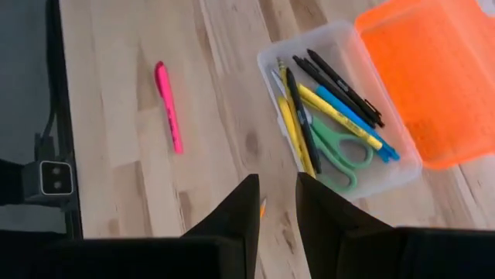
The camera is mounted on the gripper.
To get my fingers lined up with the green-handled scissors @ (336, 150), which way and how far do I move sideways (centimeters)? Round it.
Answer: 9 to the right
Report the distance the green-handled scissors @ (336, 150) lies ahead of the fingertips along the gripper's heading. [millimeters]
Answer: 187
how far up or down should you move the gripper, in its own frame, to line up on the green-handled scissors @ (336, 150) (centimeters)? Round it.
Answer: 7 down
